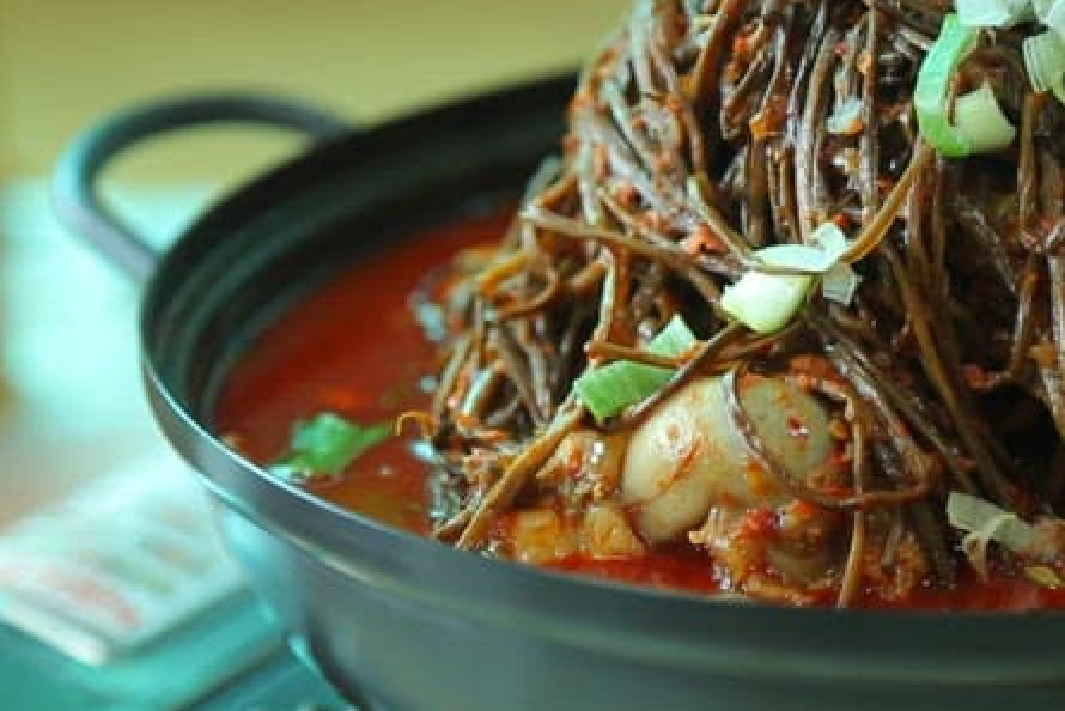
**Question:** How long would the chopped green onion located at x=939, y=87 be if I held it up to a ruler (centimeters)? Roughly is fine. Don't use digits.
**Answer:** Three centimetres

**Question:** Which is the far one, the pot handle or the chopped green onion located at x=939, y=87?
**Answer:** The pot handle

